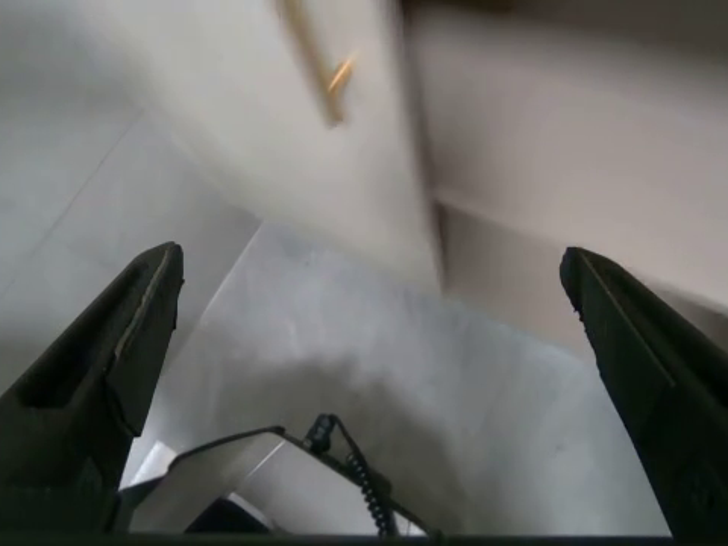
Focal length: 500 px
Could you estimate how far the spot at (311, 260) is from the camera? The depth is 99.9cm.
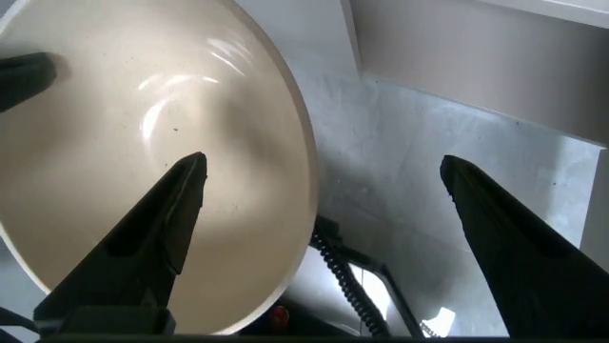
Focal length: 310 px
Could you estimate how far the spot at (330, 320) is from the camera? The depth is 46.2cm.
